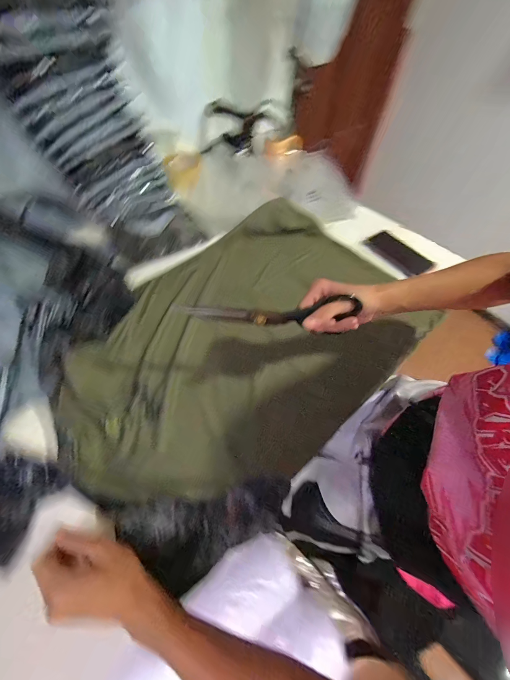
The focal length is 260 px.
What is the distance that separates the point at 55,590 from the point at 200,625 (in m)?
0.150

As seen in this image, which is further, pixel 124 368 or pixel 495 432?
pixel 124 368

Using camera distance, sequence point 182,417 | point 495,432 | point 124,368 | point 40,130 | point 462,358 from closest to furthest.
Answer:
point 495,432 → point 182,417 → point 124,368 → point 40,130 → point 462,358

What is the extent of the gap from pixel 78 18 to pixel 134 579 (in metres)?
0.854

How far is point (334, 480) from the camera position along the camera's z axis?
450mm

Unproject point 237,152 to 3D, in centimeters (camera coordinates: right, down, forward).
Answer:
(-5.6, -58.7, 80.8)

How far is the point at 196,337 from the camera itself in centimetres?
49.0

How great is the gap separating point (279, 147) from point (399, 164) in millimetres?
378

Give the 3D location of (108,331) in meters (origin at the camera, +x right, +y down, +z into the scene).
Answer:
(-0.284, -0.017, 0.498)

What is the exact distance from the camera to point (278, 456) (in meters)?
0.421

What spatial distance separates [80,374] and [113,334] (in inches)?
3.53

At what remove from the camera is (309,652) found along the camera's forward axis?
2.472 ft

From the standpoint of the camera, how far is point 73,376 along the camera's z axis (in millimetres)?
442

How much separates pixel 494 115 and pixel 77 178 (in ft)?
3.350

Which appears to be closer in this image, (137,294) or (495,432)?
(495,432)

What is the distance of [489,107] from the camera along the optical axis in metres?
0.613

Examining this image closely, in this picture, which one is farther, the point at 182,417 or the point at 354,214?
the point at 354,214

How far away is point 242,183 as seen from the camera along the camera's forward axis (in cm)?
76.7

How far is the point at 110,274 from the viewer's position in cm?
58.5

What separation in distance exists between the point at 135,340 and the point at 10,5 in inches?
21.91

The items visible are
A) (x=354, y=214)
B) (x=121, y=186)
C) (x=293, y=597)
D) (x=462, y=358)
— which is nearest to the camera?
(x=121, y=186)

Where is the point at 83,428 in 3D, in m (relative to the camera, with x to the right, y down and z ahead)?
(-0.271, 0.140, 0.409)

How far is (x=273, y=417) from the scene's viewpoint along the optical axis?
1.490 ft
